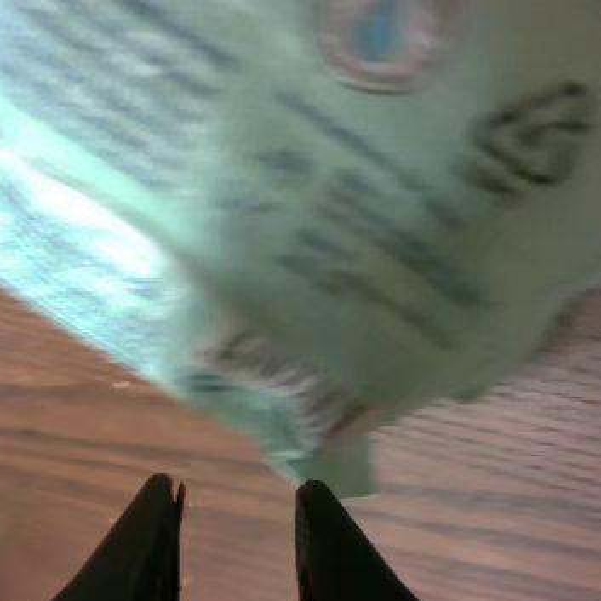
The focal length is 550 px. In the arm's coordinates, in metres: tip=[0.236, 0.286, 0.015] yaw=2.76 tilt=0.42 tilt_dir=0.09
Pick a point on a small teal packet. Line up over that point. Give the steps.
Small teal packet: pixel (469, 125)
Spot straight below the gripper: (297, 410)
Gap right in the image ≈ 0.021 m
Gap up in the image ≈ 0.065 m
Image right, in the arm's axes = (cos(yaw), sin(yaw)) = (cos(2.76), sin(2.76)) = (-0.928, 0.372)
Image up, in the arm's axes = (-sin(yaw), cos(yaw)) = (-0.372, -0.928)
Move = gap right * image right + gap up * image up = 0.021 * (-0.928, 0.372) + 0.065 * (-0.372, -0.928) = (-0.044, -0.053) m
New position = tip + move = (0.236, 0.286) + (-0.044, -0.053) = (0.192, 0.233) m
Length of the move = sqrt((-0.044)^2 + (-0.053)^2) = 0.069 m
Lined up already (within 0.02 m)? 0.069 >= 0.02, so no
